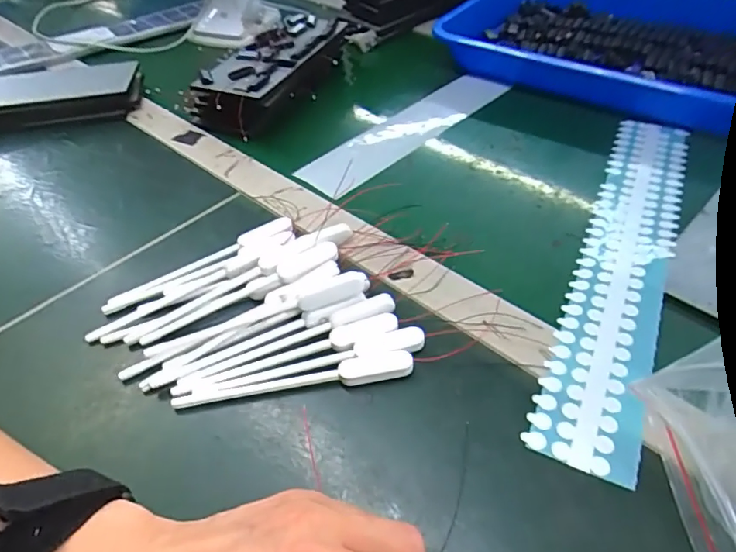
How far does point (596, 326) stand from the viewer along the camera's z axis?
1.092 ft

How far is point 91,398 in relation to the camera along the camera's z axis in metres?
0.34

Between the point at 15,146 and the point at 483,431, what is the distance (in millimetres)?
542

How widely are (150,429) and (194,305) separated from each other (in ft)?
0.29

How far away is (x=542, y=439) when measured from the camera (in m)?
0.28

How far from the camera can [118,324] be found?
0.35 metres

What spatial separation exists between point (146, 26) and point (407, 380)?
68.0cm

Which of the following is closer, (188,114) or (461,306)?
(461,306)

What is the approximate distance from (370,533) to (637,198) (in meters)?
0.36

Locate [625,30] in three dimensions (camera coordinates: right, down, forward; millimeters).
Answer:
(311, -296, 616)

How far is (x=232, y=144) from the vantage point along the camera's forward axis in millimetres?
508

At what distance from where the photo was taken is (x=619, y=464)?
0.883 feet

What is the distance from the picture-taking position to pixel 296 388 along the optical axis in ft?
1.02

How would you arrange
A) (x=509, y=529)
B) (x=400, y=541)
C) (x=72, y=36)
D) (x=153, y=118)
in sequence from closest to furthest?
1. (x=400, y=541)
2. (x=509, y=529)
3. (x=153, y=118)
4. (x=72, y=36)

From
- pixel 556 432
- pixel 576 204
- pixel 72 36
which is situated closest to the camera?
pixel 556 432

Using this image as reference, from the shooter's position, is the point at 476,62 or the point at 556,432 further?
the point at 476,62

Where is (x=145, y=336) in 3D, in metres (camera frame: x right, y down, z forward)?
(-0.149, 0.041, 0.340)

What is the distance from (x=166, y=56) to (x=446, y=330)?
1.891 feet

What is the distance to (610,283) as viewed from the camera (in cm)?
35.8

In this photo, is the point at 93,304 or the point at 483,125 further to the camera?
the point at 483,125

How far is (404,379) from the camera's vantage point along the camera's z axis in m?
0.31

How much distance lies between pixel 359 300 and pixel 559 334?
0.13 meters

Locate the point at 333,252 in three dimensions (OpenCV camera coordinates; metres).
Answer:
(-0.024, -0.017, 0.357)
